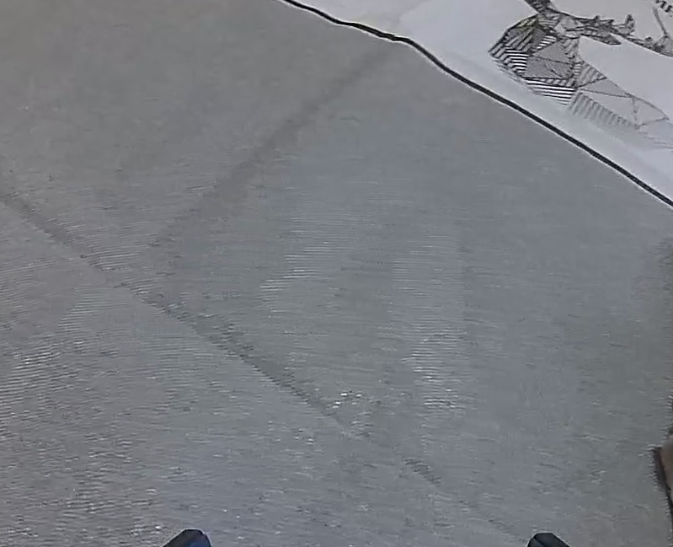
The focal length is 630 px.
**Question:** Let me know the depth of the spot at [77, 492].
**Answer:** Its depth is about 6.8 inches.

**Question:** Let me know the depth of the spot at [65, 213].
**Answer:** Its depth is about 9.4 inches.

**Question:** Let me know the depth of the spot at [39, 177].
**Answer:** Its depth is about 9.8 inches.

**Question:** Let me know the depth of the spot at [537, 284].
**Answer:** Its depth is about 9.7 inches.

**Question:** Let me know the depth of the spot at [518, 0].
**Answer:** Its depth is about 15.8 inches.

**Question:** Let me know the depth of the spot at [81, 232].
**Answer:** Its depth is about 9.2 inches.

